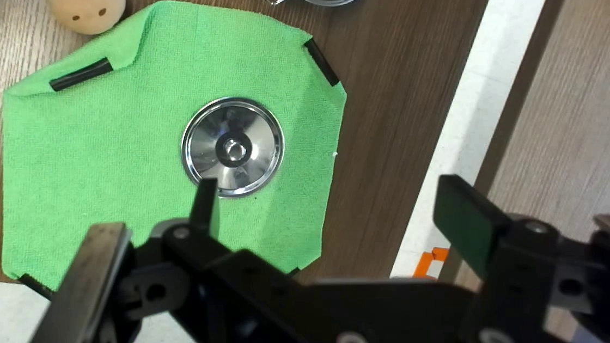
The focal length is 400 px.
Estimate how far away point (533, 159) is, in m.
0.40
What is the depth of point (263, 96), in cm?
36.8
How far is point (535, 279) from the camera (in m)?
0.09
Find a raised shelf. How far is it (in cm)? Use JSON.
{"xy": [555, 125], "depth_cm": 39.9}
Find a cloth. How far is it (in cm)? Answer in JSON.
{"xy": [97, 152], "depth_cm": 34.8}
